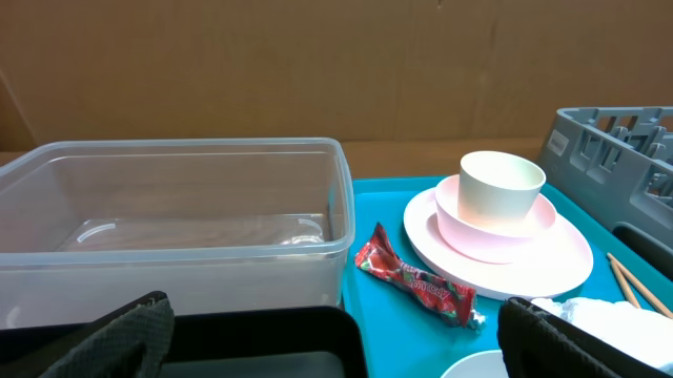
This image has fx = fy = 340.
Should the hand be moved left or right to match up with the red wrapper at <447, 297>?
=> right
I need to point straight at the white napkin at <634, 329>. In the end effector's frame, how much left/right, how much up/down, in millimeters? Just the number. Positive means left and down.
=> [-210, 121]
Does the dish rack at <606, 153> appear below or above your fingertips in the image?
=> Above
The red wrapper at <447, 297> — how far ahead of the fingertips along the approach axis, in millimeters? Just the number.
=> 136
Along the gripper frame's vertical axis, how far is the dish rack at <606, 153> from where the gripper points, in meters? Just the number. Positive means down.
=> 0.062
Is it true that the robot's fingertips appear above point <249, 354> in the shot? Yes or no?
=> Yes
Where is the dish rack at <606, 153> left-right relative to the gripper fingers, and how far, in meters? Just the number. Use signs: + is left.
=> -0.311
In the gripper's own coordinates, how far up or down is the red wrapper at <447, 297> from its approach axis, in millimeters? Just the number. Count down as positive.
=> 124
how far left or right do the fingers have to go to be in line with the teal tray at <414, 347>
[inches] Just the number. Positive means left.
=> -2.4
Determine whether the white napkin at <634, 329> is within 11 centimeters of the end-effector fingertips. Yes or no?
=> No
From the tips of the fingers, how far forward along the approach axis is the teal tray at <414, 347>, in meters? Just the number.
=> 0.113
